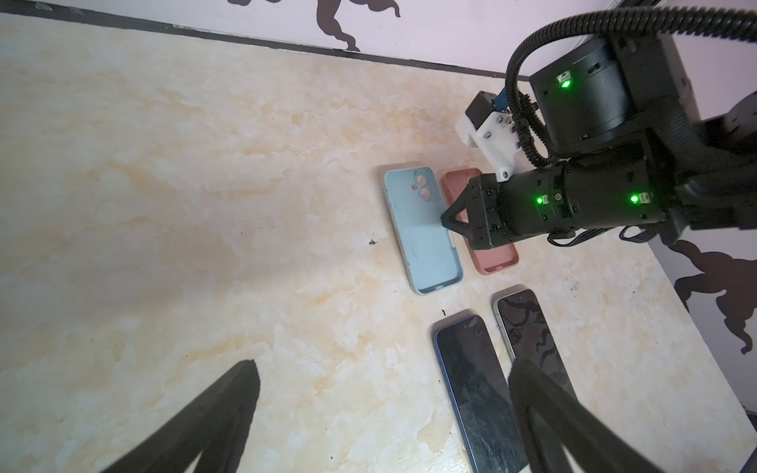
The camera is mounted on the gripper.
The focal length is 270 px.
**The light blue case at column 414, row 198: left or right of the hand?**
Right.

**how far is the pink phone case at column 490, row 260 off the gripper centerline, left or right (cm)? Roughly is fine.**
Right 15 centimetres.

**20 centimetres forward along the gripper axis — would that still leave it short of the pink phone case at column 490, row 260?**
Yep.

**How far should the end effector advance along its axis to be level with the light blue case at column 414, row 198 (cm)? Roughly is fine.**
Around 28 centimetres.

